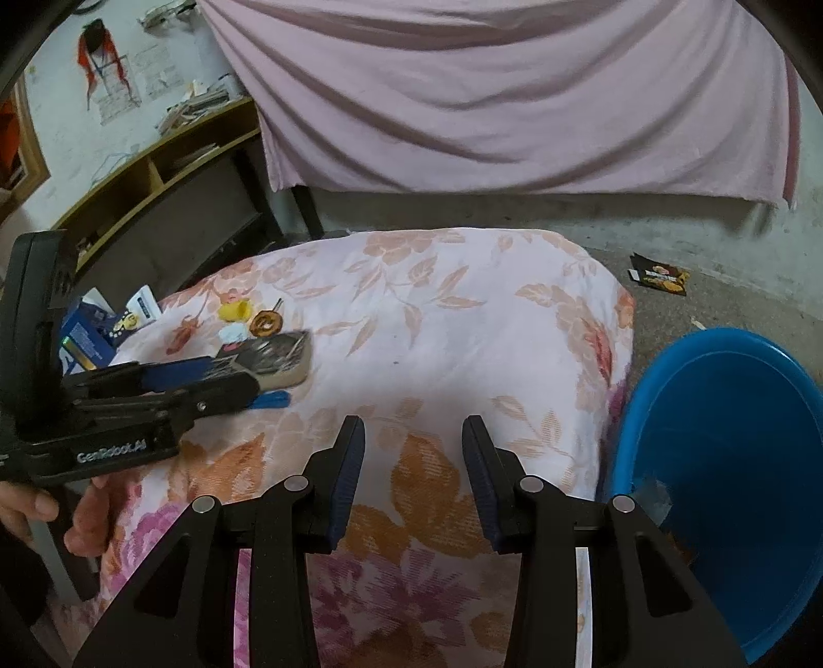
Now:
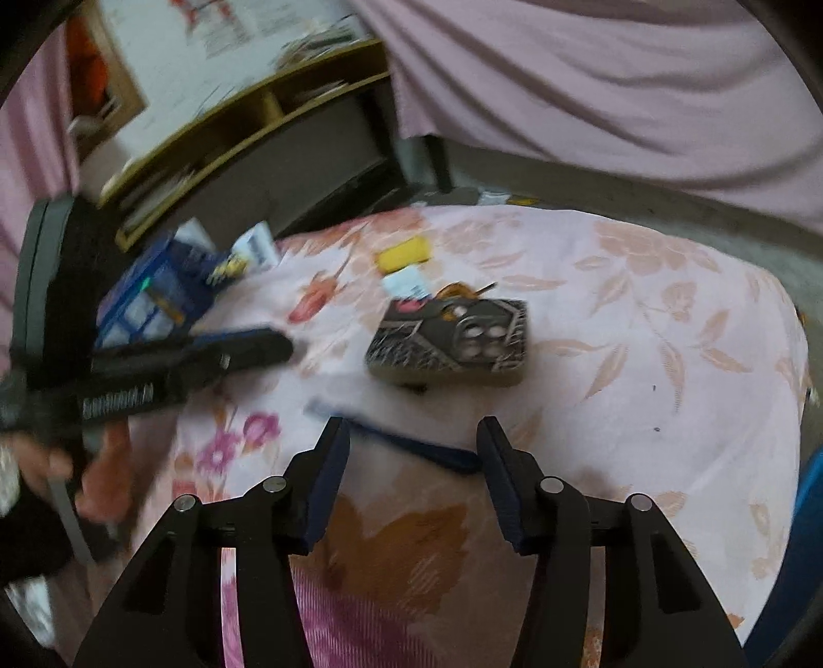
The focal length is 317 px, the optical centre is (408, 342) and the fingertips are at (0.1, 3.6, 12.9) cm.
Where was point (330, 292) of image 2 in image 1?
[193, 328]
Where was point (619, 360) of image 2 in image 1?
[371, 326]
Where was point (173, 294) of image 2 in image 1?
[85, 347]
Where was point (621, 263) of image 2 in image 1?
[378, 260]
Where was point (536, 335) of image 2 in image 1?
[315, 326]
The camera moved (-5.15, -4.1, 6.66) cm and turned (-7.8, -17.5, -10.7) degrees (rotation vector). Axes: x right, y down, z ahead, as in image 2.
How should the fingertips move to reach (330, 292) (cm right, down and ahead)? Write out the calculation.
Same point in image 1: (193, 328)
Lens distortion: too large to triangulate
Estimated depth: about 20.3 cm
Right of the camera = (x - centre x) * depth / focal length = (330 - 408) * 20.3 / 317 = -5.0 cm
Down from the camera = (y - centre y) * depth / focal length = (292 - 342) * 20.3 / 317 = -3.2 cm
Offset = (right, down, depth) - fingertips = (-5.0, -3.2, 20.3) - (0.1, 3.6, 12.9) = (-5.1, -6.8, 7.4) cm
Between the fingers? no
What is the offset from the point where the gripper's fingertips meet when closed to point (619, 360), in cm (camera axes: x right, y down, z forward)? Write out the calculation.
Same point in image 1: (371, 326)
Lens distortion: too large to triangulate
Estimated depth: about 11.3 cm
Right of the camera: about 9.0 cm
Down from the camera: about 0.8 cm
Offset = (right, down, depth) - fingertips = (9.0, 0.8, 11.3) - (0.1, 3.6, 12.9) = (8.9, -2.8, -1.6) cm
Between the fingers? no
